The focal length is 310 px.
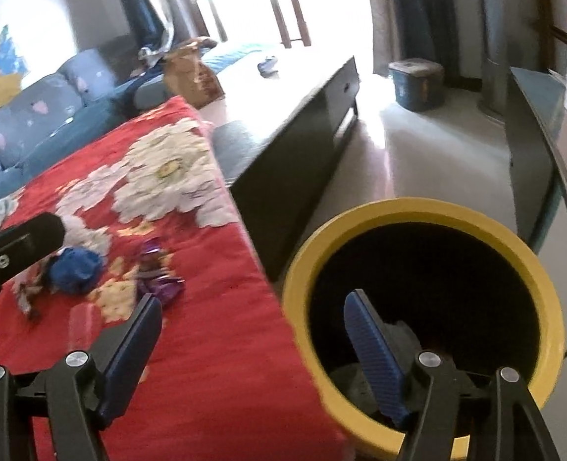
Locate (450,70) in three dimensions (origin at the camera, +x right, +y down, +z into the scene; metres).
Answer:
(1.075, -0.976, 1.513)

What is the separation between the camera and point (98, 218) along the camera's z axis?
348 millimetres

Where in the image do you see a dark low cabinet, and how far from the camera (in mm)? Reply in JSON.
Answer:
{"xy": [299, 156], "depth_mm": 900}

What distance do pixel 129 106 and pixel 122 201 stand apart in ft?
6.617

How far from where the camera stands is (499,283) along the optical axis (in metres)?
0.272

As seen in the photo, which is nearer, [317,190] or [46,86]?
[317,190]

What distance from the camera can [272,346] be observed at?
179mm

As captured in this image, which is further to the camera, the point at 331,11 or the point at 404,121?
the point at 331,11

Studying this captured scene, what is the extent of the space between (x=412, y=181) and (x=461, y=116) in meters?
0.702

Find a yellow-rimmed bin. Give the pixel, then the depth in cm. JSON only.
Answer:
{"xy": [423, 315], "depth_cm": 36.5}

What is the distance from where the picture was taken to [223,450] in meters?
0.133

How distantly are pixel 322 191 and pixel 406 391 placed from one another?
3.693 feet

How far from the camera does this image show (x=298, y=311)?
232 mm

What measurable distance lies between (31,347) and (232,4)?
2.827 m

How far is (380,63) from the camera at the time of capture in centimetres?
170.6

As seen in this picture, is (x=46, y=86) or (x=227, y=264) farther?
(x=46, y=86)

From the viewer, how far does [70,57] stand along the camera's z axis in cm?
216.2

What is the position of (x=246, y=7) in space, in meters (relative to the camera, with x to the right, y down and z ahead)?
(-0.262, -1.902, 2.094)

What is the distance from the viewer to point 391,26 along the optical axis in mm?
1478

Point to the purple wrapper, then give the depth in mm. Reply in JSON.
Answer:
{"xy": [158, 280], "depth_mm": 225}
